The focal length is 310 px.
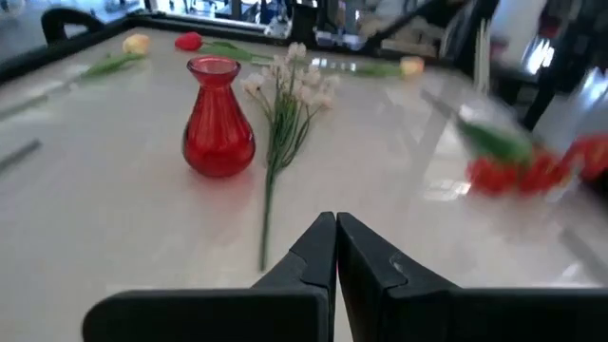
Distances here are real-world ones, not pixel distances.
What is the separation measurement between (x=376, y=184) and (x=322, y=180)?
0.191ft

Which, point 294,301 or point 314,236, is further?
point 314,236

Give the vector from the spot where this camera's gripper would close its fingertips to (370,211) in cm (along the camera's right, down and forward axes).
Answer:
(5.0, 1.6, 18.2)

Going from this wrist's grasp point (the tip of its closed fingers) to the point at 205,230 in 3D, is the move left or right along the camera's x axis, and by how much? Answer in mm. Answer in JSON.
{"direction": "left", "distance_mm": 91}

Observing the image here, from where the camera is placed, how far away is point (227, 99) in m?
0.265

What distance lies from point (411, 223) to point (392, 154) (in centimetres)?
11.5

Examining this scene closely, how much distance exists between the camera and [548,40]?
0.708m

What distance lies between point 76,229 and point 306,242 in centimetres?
23.0

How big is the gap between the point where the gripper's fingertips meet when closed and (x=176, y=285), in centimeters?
14.7

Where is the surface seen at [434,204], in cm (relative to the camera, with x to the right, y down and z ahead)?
(13.0, 3.1, 31.2)

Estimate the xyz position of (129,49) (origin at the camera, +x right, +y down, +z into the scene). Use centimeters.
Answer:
(-29.1, -20.4, 50.0)

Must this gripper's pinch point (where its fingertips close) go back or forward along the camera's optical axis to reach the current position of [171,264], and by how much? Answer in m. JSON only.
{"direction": "forward", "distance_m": 0.107}

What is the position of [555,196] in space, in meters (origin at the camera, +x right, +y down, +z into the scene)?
(0.289, 0.026, 0.354)

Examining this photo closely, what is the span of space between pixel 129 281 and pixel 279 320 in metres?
0.208

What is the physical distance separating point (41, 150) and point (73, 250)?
144 mm

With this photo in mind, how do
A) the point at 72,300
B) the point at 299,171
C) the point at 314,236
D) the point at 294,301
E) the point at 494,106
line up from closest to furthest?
the point at 294,301 → the point at 314,236 → the point at 72,300 → the point at 299,171 → the point at 494,106

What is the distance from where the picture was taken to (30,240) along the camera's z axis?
21.6cm

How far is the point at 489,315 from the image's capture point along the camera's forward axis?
36 millimetres

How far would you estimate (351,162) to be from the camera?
13.82 inches

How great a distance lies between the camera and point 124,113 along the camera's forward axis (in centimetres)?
37.0

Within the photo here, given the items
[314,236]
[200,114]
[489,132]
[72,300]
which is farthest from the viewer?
[489,132]

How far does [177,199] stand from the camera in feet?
0.884

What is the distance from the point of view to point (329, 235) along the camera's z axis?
8.5 cm

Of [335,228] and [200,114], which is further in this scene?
[200,114]

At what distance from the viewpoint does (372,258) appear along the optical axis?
0.071 metres

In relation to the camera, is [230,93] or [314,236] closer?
[314,236]

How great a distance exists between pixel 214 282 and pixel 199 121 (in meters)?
0.136
